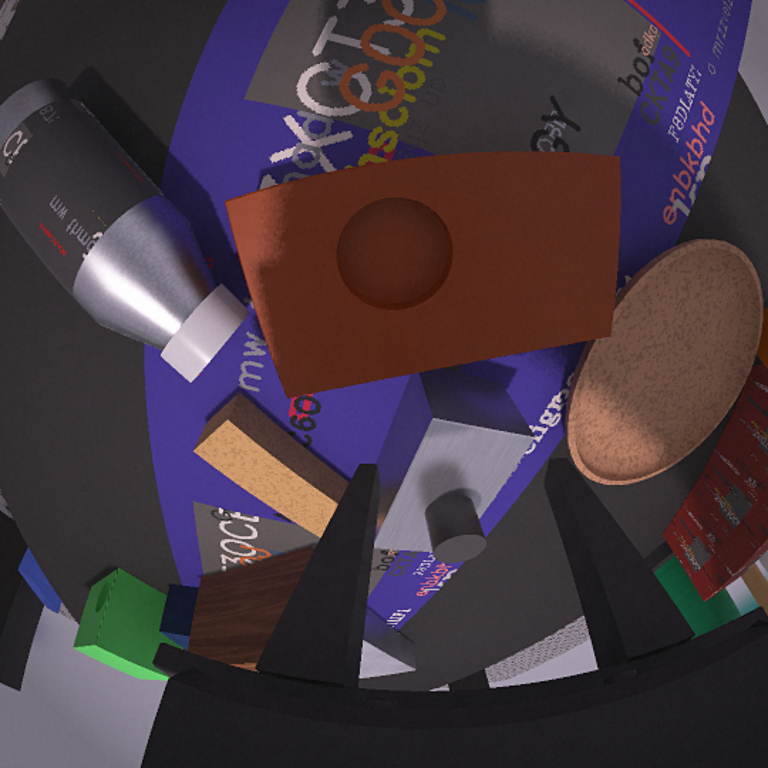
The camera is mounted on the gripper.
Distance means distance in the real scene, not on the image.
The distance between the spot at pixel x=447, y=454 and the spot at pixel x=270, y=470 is 0.073 m.
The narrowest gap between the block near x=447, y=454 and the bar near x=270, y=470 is 0.004 m.
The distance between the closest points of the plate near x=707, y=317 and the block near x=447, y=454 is 0.028 m.
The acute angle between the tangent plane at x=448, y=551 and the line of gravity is 90°.
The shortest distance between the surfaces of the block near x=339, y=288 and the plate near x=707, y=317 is 0.009 m.
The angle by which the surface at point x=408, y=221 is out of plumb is 90°.
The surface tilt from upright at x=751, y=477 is 0°.
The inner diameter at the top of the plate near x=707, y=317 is 0.145 m.
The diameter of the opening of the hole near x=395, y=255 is 0.031 m.
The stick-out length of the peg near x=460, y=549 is 0.019 m.
